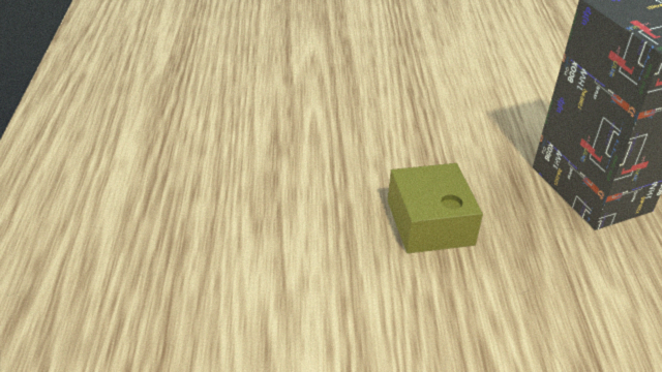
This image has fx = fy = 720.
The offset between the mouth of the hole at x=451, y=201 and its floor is 0.5 cm.
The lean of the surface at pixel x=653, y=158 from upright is 0°.
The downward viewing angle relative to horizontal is 41°.
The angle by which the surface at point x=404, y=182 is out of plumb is 90°.
